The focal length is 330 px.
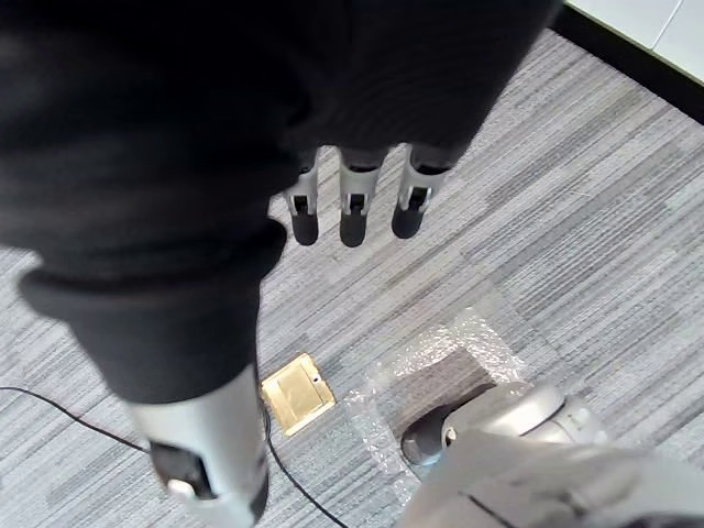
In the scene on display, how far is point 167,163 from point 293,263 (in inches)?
24.35

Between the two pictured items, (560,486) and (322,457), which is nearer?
(560,486)

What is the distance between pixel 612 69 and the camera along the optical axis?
2.096ft

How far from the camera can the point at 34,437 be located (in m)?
0.698

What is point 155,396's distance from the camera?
0.100m

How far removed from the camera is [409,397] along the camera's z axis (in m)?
0.566

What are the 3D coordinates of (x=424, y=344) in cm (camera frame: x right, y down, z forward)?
(14.4, 11.7, 58.2)

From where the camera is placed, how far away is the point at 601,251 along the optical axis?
1.851ft

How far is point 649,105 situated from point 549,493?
76.8 cm

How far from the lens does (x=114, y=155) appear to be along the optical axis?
6.0 cm

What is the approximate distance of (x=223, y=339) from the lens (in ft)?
0.317

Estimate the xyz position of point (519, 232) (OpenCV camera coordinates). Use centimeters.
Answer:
(32.0, -8.2, 59.8)

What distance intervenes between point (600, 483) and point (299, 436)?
497mm

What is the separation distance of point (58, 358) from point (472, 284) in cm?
88.7

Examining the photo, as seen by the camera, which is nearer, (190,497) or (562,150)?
(190,497)

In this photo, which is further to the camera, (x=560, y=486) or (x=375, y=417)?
(x=375, y=417)

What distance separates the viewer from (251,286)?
0.302 feet

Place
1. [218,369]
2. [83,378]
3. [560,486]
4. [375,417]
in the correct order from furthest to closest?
[83,378] > [375,417] > [560,486] > [218,369]

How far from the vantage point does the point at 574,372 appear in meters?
0.530

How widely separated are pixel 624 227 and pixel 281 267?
0.623m

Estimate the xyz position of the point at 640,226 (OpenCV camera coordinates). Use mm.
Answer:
(508, -89, 561)

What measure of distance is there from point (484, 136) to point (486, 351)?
1.371 feet

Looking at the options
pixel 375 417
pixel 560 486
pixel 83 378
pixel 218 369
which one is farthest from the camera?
pixel 83 378
